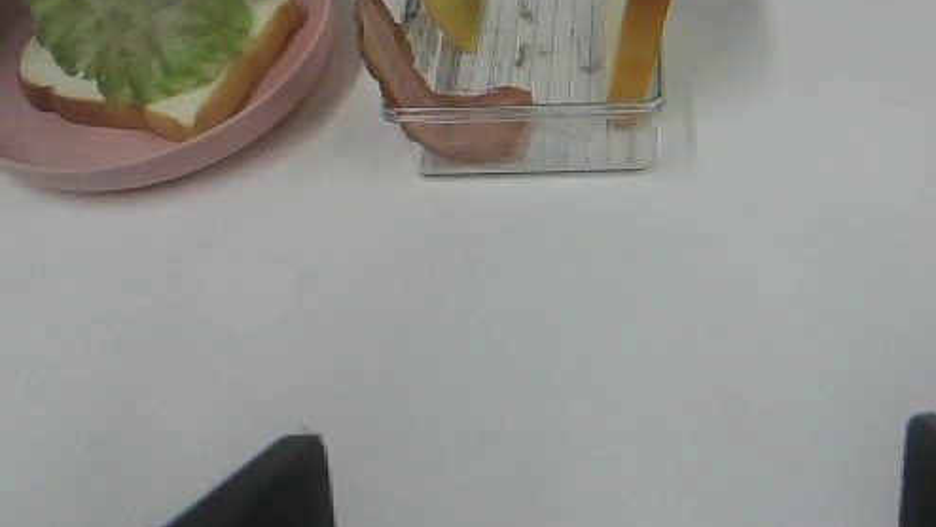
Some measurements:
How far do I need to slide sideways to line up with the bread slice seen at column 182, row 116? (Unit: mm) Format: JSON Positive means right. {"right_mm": -205}
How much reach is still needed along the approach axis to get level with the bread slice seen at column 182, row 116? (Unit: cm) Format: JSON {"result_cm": 37.4}
